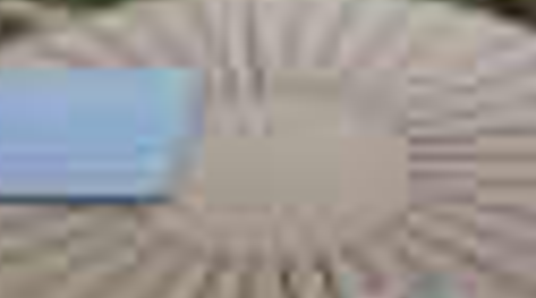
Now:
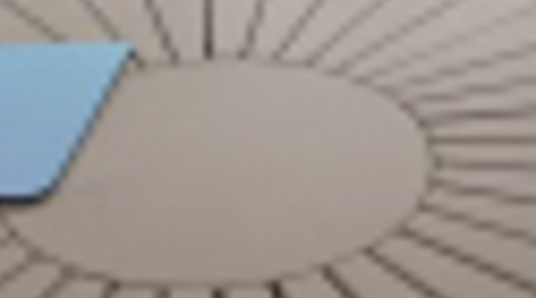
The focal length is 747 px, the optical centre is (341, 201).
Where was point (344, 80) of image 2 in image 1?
[360, 106]
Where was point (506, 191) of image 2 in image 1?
[465, 197]
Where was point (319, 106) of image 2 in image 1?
[341, 130]
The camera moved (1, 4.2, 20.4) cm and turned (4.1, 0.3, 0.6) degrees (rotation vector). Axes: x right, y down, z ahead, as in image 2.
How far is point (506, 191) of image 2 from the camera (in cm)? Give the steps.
In image 1: (465, 197)
Lens distortion: small
Without the rotation = (465, 197) rotated by (-4.1, -0.3, -0.6) degrees = (461, 249)
Parallax in y = 249 - 191 = 58 px
Pixels from centre = 249 - 201 = 48 px
Depth = (focal length * move down - pixels from centre * move ahead) / parallax = (747 * 4.2 - 48 * 20.4) / 58 = (3137.4 - 979.2) / 58 = 2158.2 / 58 = 37.2 cm
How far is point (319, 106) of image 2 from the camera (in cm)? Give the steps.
In image 1: (341, 130)
Lens distortion: small
Without the rotation = (341, 130) rotated by (-4.1, -0.3, -0.6) degrees = (337, 184)
Parallax in y = 184 - 106 = 78 px
Pixels from centre = 184 - 201 = -17 px
Depth = (focal length * move down - pixels from centre * move ahead) / parallax = (747 * 4.2 - (-17) * 20.4) / 78 = (3137.4 - (-346.8)) / 78 = 3484.2 / 78 = 44.7 cm
